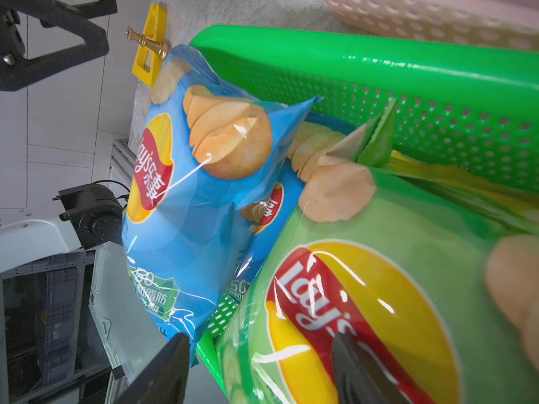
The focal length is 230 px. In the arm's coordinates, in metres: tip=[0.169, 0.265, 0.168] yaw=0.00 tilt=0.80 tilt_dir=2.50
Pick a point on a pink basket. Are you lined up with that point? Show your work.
Pink basket: pixel (446, 19)
Where the gripper would land if lowered vertically: (274, 333)
Offset right in the picture ≈ 0.056 m
Offset up in the picture ≈ 0.151 m
Picture right, in the arm's axes = (cos(yaw), sin(yaw)) = (cos(0.00), sin(0.00)) = (1.000, 0.000)
Picture up, in the arm's axes = (-sin(yaw), cos(yaw)) = (0.000, 1.000)
Move = offset right * picture right + offset up * picture up = 0.056 * (1.000, 0.000) + 0.151 * (0.000, 1.000) = (0.056, 0.151) m
Goal = tip + move = (0.169, 0.265) + (0.056, 0.151) = (0.225, 0.416) m
Distance to move = sqrt(0.056^2 + 0.151^2) = 0.161 m
Lined up (within 0.02 m)? 0.161 >= 0.02, so no
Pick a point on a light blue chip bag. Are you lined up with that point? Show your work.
Light blue chip bag: pixel (217, 138)
Where the gripper would land if lowered vertically: (274, 333)
Offset right in the picture ≈ -0.046 m
Offset up in the picture ≈ 0.090 m
Picture right, in the arm's axes = (cos(yaw), sin(yaw)) = (cos(0.00), sin(0.00)) = (1.000, 0.000)
Picture up, in the arm's axes = (-sin(yaw), cos(yaw)) = (0.000, 1.000)
Move = offset right * picture right + offset up * picture up = -0.046 * (1.000, 0.000) + 0.090 * (0.000, 1.000) = (-0.046, 0.090) m
Goal = tip + move = (0.169, 0.265) + (-0.046, 0.090) = (0.123, 0.355) m
Distance to move = sqrt((-0.046)^2 + 0.090^2) = 0.101 m
Lined up (within 0.02 m)? 0.101 >= 0.02, so no
